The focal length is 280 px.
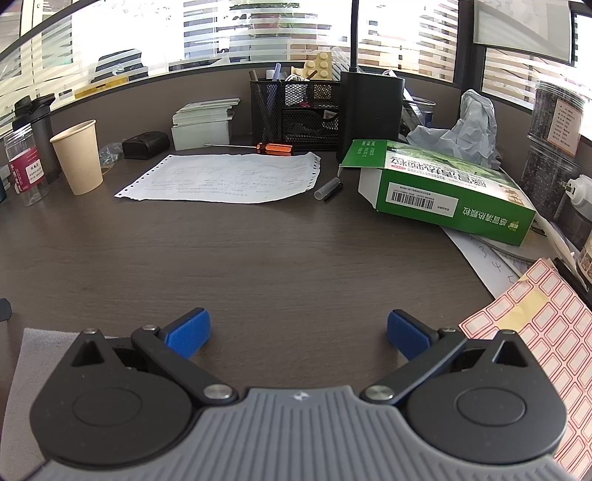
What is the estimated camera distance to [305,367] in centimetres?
13.3

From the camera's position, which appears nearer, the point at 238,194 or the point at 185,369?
the point at 185,369

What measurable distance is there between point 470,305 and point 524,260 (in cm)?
9.3

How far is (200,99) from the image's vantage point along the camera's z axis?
40.1 cm

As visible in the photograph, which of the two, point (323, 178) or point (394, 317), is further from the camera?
point (323, 178)

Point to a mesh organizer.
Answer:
(296, 107)

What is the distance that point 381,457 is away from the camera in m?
0.036

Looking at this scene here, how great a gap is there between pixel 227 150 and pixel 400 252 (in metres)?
0.296

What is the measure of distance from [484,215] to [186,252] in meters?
0.251

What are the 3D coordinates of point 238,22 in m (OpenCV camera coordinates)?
(-0.099, -0.372, 0.338)

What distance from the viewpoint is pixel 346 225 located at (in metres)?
0.233

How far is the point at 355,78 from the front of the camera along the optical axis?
263mm

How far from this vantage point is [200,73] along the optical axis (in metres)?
0.375

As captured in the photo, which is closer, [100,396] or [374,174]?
[100,396]

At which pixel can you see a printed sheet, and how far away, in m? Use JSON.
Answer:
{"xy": [226, 178], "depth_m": 0.305}

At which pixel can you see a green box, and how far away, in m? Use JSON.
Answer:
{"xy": [444, 192], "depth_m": 0.202}

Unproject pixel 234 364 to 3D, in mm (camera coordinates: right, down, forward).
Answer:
(-34, 63, 133)

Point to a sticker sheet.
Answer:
[537,326]

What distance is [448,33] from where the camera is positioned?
361 mm

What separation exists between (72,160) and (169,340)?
350 millimetres

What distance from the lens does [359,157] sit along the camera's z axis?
239mm
